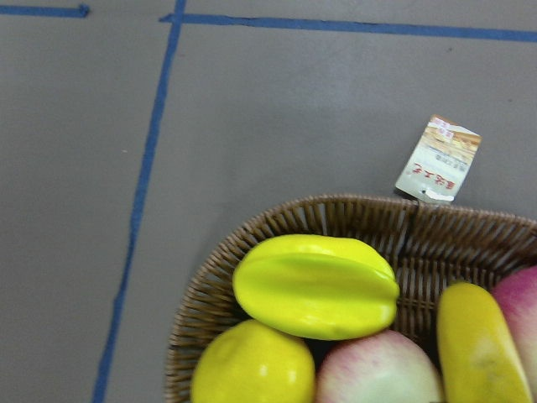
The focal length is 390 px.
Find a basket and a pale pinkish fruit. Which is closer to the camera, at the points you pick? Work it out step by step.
Basket: at (435, 245), depth ≈ 27.8 cm
Pale pinkish fruit: at (383, 367), depth ≈ 21.3 cm
Comparison: 21.3 < 27.8
Answer: pale pinkish fruit
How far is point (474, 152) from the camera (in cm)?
30.7
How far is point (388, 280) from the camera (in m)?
0.23
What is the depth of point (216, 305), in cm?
27.7
